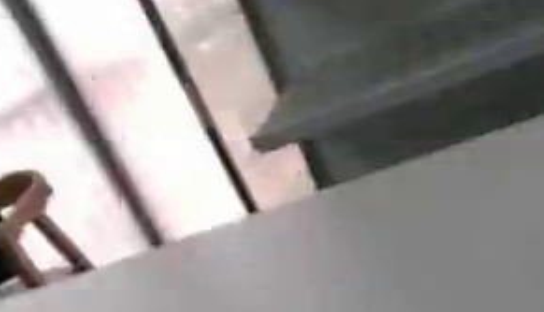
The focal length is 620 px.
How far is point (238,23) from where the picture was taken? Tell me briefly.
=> 1.71 meters.
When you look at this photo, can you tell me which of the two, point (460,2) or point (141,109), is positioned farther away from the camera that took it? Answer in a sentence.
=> The farther one is point (141,109).
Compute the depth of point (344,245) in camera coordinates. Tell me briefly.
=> 0.48 meters or so.
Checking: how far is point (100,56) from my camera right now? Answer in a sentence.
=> The depth is 1.90 meters.
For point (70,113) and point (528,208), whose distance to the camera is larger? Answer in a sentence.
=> Point (70,113), it's more distant.
